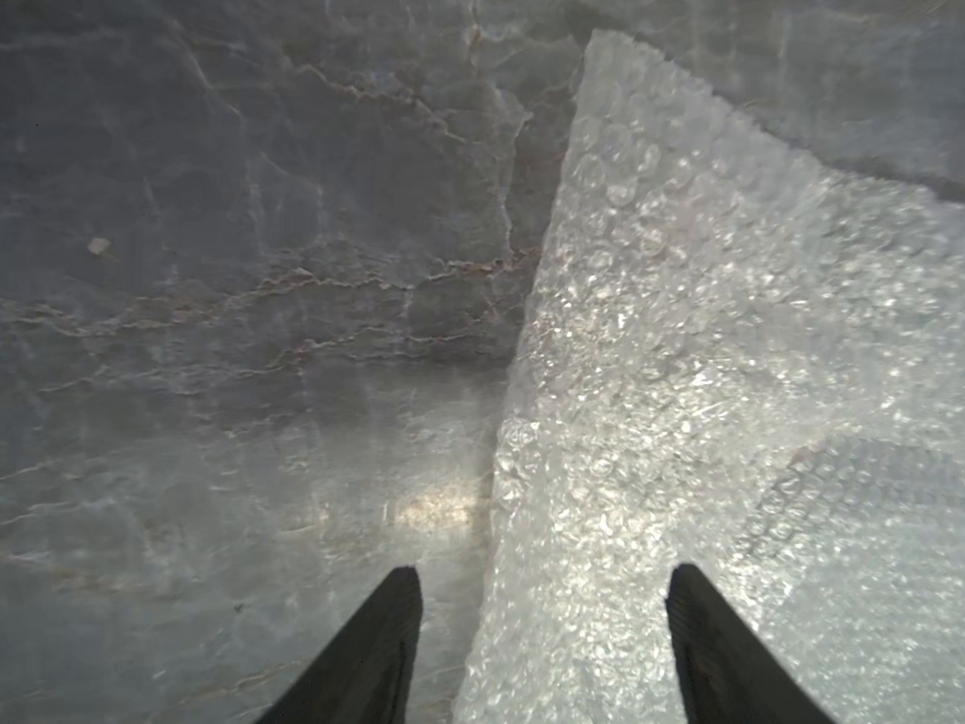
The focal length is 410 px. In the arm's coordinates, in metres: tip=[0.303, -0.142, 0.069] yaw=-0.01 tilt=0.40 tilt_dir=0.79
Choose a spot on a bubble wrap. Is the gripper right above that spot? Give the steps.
Bubble wrap: pixel (811, 403)
Spot straight below the gripper: (493, 481)
Offset right in the picture ≈ 0.138 m
Offset up in the picture ≈ 0.017 m
Picture right, in the arm's axes = (cos(yaw), sin(yaw)) = (cos(-0.01), sin(-0.01)) = (1.000, -0.010)
Picture up, in the arm's axes = (-sin(yaw), cos(yaw)) = (0.010, 1.000)
Move = offset right × picture right + offset up × picture up = 0.138 × (1.000, -0.010) + 0.017 × (0.010, 1.000) = (0.138, 0.016) m
New position = tip + move = (0.303, -0.142) + (0.138, 0.016) = (0.441, -0.126) m
Length of the move = √(0.138² + 0.016²) = 0.139 m
Lined up (within 0.02 m)? 0.139 ≥ 0.02, so no
